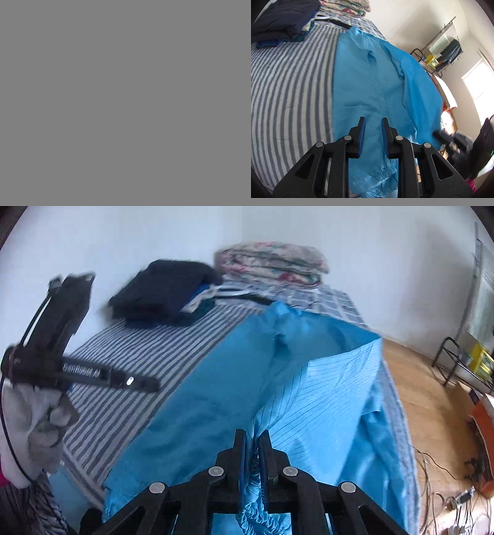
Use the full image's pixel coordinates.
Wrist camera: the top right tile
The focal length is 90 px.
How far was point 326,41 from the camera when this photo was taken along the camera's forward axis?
14.45 inches

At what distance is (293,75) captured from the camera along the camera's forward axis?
0.661 feet

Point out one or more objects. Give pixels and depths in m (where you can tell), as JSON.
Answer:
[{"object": "striped bed", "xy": [289, 85]}, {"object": "large bright blue garment", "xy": [366, 85], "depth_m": 0.307}, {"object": "black hanger", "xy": [339, 23]}, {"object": "clothes rack", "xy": [443, 50], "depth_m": 1.848}, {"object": "orange bench", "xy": [446, 94], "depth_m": 1.616}]

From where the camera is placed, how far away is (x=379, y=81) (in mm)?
352

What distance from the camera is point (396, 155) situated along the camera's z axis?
66 mm

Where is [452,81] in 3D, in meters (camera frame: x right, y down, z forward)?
(3.202, -0.627, 2.733)

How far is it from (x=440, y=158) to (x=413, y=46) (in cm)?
286.6

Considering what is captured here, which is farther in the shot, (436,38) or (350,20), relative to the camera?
(436,38)

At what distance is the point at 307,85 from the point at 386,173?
1.029 feet

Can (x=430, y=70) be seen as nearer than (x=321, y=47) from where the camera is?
No

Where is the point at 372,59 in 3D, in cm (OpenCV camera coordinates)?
(0.0, -17.4, 40.7)

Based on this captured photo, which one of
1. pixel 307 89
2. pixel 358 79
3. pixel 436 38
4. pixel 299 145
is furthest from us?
pixel 436 38

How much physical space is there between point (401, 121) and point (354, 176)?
220 millimetres

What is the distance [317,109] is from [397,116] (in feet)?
0.800

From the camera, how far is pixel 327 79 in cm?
26.7

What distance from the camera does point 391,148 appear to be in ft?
0.231

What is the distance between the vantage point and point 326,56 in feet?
1.033

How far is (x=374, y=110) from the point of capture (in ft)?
0.872
